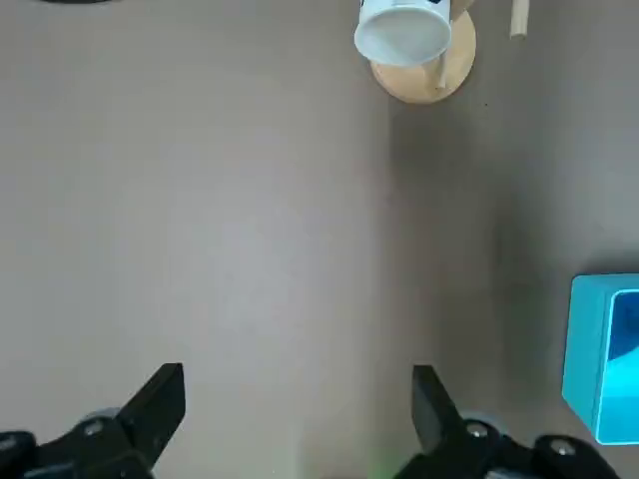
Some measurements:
[request] How far should the hand move laterally to line up with the white mug? (in mm)
[reply] right by 78mm
[request] How far does the TCP still need to travel forward to reach the level of the white mug? (in mm)
[reply] about 233mm
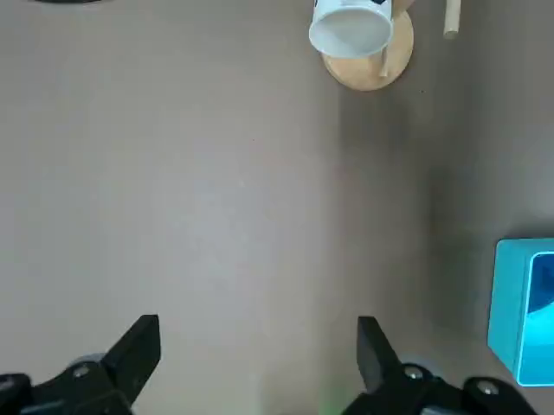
[request] How far should the hand move laterally to line up with the white mug? (in mm)
[reply] right by 80mm
[request] How far does the TCP still need to travel forward to reach the level of the white mug? (in mm)
[reply] about 233mm
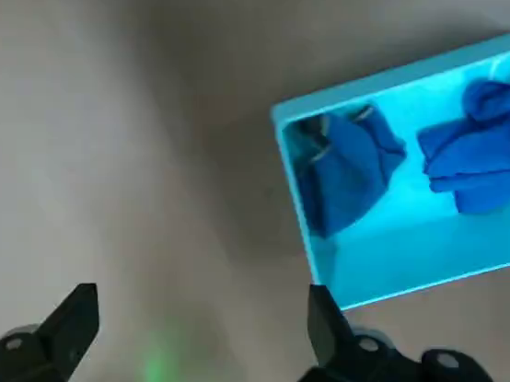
[request] How far should the hand move laterally to line up with the blue rag at (471,152)? (in mm)
[reply] right by 296mm
[request] How far does the TCP still need to travel forward to reach the level of the blue rag at (471,152)? (in mm)
[reply] about 275mm
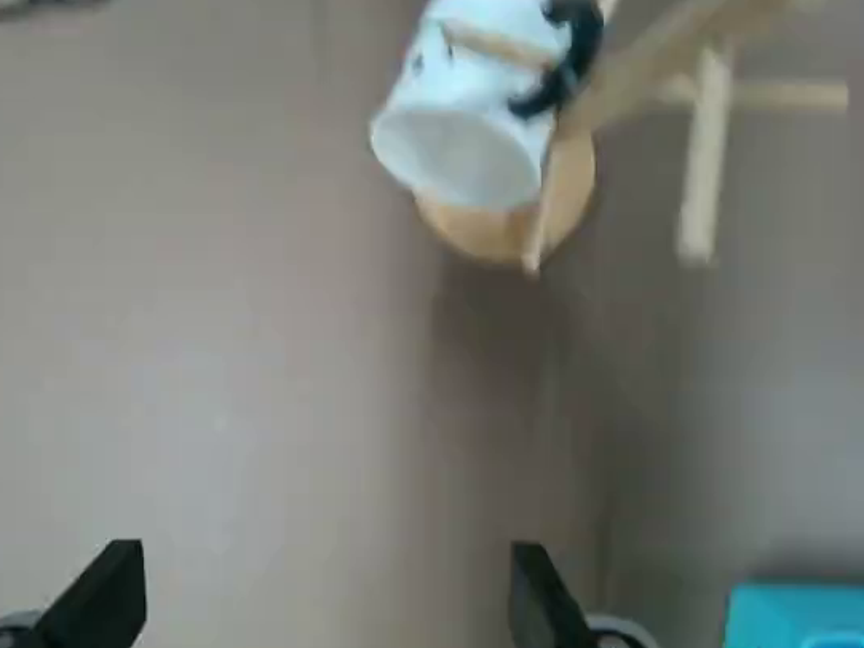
[request] How far should the hand move laterally to line up with the white mug? (in mm)
[reply] right by 46mm
[request] How far does the TCP still need to travel forward to reach the level of the white mug? (in mm)
[reply] about 161mm
